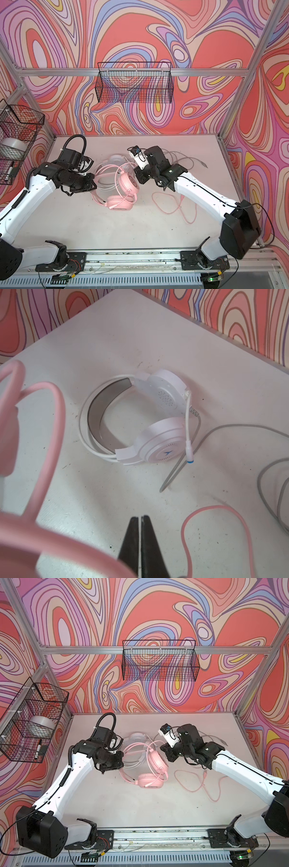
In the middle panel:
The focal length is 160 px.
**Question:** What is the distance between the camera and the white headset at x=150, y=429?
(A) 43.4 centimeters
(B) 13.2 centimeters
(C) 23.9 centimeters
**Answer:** C

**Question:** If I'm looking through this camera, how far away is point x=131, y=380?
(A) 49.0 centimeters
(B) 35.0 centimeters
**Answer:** B

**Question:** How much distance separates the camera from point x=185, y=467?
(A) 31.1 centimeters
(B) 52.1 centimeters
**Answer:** A

